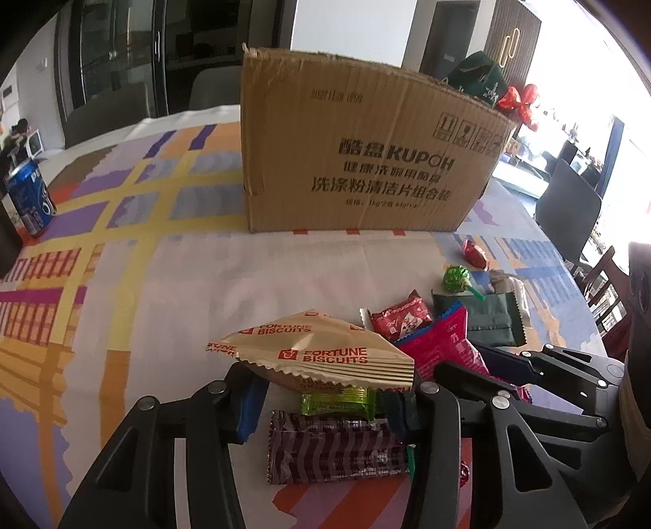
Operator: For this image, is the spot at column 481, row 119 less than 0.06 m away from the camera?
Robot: no
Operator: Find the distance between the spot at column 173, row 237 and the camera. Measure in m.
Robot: Its depth is about 0.203 m.
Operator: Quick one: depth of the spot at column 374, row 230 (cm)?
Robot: I'd estimate 24.1 cm.
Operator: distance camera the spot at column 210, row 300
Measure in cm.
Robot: Maybe 17.1 cm.
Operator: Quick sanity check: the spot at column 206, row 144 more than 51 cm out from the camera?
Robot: no
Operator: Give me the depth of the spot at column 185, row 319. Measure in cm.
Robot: The depth is 15.8 cm.
